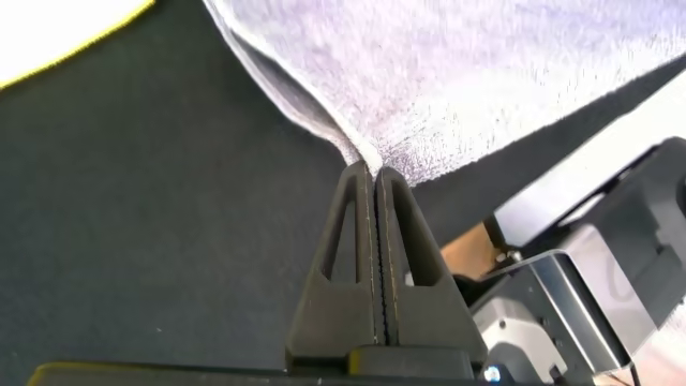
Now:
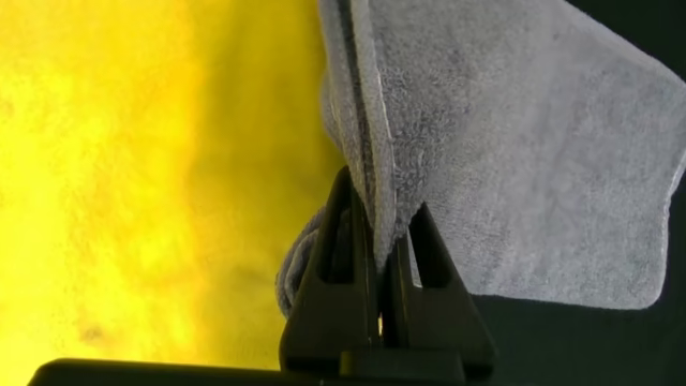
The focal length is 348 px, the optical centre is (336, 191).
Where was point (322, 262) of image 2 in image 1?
on the gripper
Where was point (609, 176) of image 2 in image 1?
out of view
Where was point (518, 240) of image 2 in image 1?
out of view
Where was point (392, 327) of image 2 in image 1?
on the gripper
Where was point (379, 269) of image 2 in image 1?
on the gripper
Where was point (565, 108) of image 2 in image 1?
out of view
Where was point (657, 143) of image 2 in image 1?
out of view
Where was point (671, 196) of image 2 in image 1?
out of view
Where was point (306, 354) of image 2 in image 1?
on the gripper
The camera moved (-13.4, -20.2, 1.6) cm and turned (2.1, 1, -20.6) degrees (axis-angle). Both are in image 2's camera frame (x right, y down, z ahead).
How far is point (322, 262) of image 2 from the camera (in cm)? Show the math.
Same point in image 1: it moves with the camera, so can't triangulate
Estimated depth: about 9.4 cm
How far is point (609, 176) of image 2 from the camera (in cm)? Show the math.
Same point in image 1: out of view, so can't triangulate
Estimated depth: about 24.9 cm
